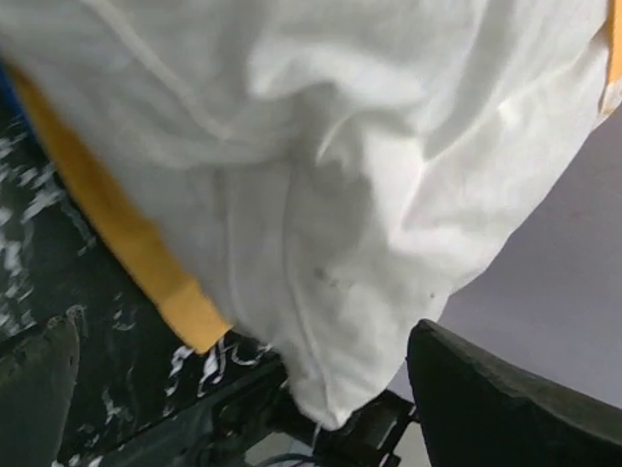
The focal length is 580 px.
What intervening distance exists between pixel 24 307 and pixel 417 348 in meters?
0.252

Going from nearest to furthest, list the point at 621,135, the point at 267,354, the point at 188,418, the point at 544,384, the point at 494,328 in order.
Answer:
the point at 544,384
the point at 188,418
the point at 267,354
the point at 621,135
the point at 494,328

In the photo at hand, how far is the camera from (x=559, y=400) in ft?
0.312

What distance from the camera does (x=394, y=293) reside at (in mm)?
232

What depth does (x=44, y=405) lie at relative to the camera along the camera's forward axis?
11.8cm

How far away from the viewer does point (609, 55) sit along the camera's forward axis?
0.740 ft

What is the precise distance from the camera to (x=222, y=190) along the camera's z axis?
0.734 ft

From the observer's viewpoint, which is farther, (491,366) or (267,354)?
(267,354)

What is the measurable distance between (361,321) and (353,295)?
0.057 ft

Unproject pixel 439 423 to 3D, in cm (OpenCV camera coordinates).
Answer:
(2.8, 4.1, 12.6)

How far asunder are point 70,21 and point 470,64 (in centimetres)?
11.9

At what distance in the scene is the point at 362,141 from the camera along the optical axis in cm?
18.3

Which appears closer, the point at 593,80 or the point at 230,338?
the point at 593,80

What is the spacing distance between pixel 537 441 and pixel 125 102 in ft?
0.492

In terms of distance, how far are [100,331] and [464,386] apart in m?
0.303

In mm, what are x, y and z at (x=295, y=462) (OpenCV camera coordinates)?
(-18, 251, 617)

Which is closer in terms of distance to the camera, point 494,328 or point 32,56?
point 32,56

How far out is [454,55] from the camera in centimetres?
18.0

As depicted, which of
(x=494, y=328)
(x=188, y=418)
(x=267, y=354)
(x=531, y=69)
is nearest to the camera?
(x=531, y=69)

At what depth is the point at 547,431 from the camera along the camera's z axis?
84 mm

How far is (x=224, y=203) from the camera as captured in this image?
0.227 m

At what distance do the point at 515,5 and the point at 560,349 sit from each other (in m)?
0.617

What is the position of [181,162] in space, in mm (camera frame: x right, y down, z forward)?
(-45, -24, 196)
